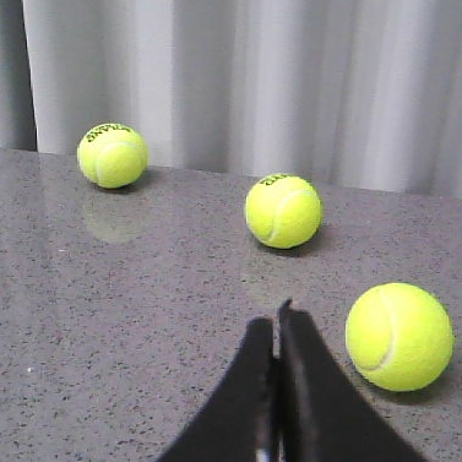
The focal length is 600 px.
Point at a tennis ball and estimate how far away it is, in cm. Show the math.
Pixel: (400, 330)
Endpoints: (400, 283), (400, 390)
Span in the image = 390 - 283 = 107 px
Actual span: about 6.3 cm
Depth = focal length * actual span / span in the image = 600 * 6.3 / 107 = 35.3 cm
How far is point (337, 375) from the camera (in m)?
0.089
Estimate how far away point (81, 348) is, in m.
0.400
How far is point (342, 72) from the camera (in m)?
0.652
